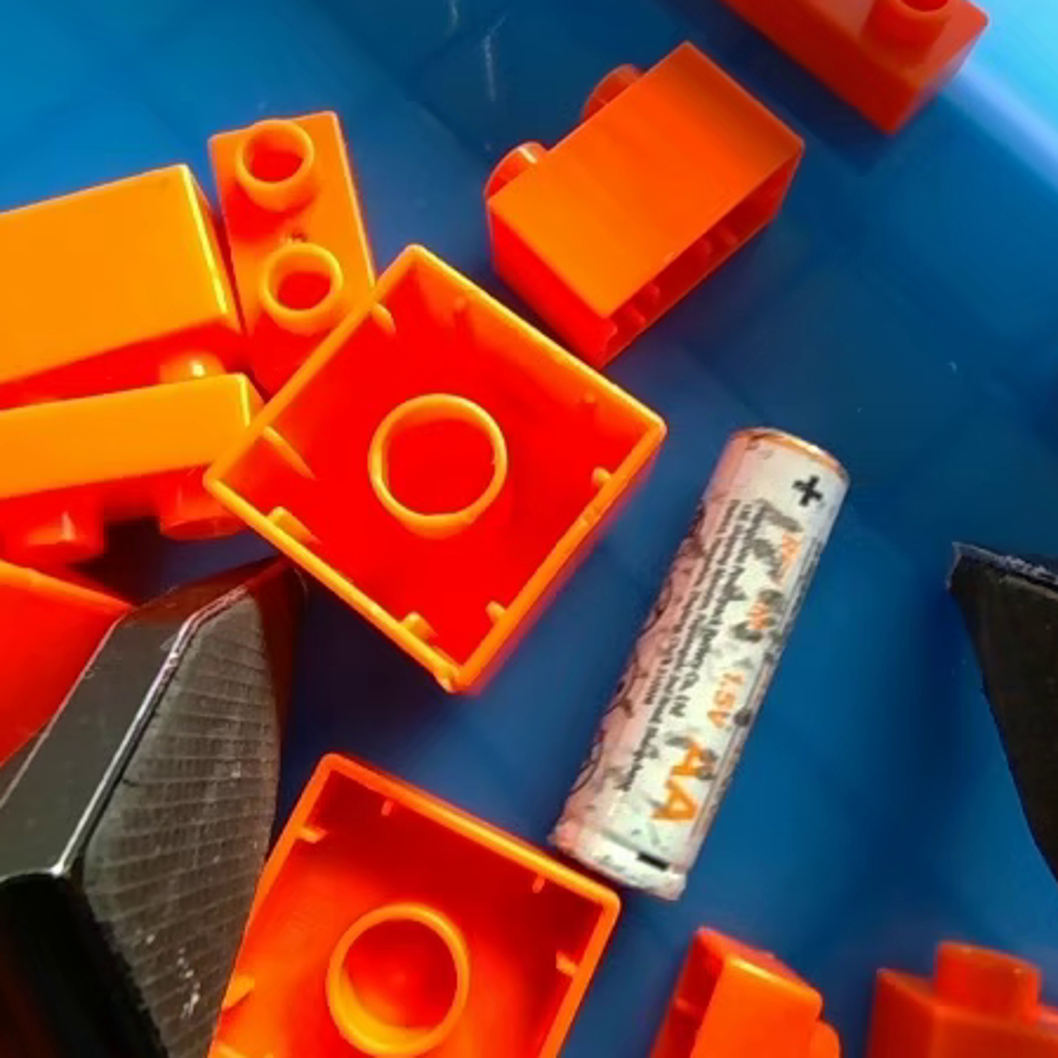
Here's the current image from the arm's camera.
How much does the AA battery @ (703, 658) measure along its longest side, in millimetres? About 50 mm.
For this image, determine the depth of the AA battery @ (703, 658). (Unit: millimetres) About 96 mm.
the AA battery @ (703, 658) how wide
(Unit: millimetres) About 14 mm.
